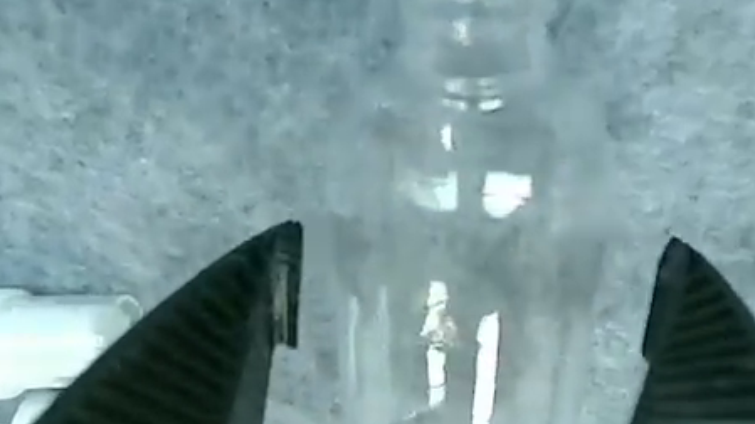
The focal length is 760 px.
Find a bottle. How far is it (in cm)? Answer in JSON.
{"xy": [469, 246], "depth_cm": 14.3}
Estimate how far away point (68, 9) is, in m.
0.127
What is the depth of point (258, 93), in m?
0.131
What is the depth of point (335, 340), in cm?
15.9
